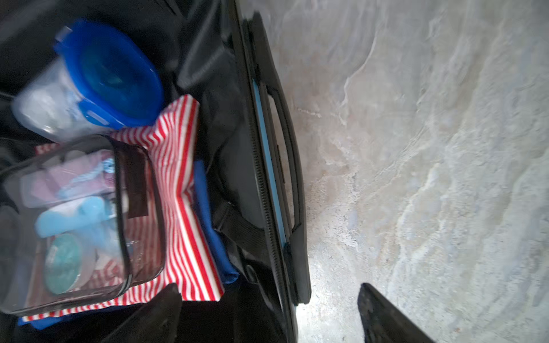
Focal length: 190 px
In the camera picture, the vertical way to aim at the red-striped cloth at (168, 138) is up.
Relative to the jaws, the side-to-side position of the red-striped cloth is 0.10 m to the left.
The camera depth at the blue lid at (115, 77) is 0.18 m.
